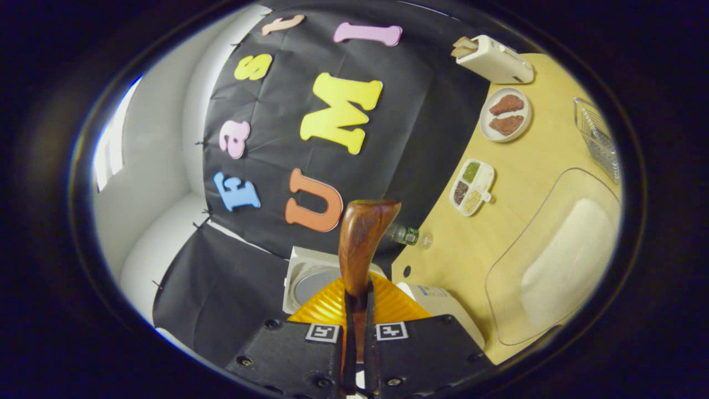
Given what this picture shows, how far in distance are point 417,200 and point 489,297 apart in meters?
0.543

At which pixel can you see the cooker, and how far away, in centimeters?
(316, 279), 30.6 centimeters

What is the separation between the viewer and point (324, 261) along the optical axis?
0.298m

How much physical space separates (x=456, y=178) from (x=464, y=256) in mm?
362

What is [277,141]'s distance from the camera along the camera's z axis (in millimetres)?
726

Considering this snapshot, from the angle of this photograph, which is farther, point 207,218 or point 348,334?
point 207,218

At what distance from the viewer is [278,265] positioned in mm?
895

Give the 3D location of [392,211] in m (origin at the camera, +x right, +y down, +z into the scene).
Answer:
(0.019, 0.005, 0.092)

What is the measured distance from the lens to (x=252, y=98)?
2.027ft

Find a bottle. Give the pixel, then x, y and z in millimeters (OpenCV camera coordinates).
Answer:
[407,235], at (171, 122, 565)

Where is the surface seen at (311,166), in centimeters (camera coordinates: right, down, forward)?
(-20.4, -18.8, 76.2)

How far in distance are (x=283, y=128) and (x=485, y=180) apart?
0.816 meters

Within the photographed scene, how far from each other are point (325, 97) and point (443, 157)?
0.553 meters

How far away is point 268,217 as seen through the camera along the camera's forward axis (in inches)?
35.19

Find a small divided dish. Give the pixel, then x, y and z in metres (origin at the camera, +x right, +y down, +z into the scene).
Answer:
(472,187), at (0.345, -0.055, 0.444)

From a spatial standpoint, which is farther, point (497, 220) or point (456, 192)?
point (456, 192)

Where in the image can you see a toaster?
(494, 59)

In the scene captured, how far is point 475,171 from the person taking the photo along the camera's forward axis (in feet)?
1.475

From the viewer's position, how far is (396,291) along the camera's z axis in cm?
10.1

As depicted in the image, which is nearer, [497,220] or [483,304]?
[483,304]

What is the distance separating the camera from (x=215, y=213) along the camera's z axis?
0.936m

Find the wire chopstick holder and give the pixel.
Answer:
[598,136]
